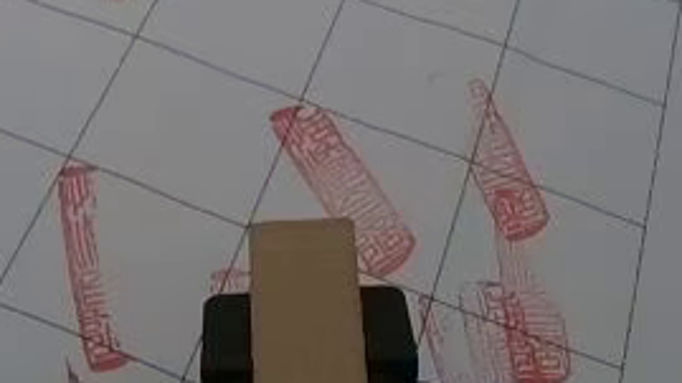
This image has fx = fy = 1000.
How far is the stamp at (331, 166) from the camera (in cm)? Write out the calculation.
Physical size ≈ 4.4 cm
Endpoints: (292, 107), (399, 271)
Apparent size = √((399 − 292)² + (271 − 107)²) = 196 px
Distance = focal length × physical size ÷ apparent size = 1000 × 4.4 ÷ 196 = 22.4 cm
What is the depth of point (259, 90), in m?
0.23
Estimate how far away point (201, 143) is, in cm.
22.2
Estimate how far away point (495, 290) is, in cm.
21.0
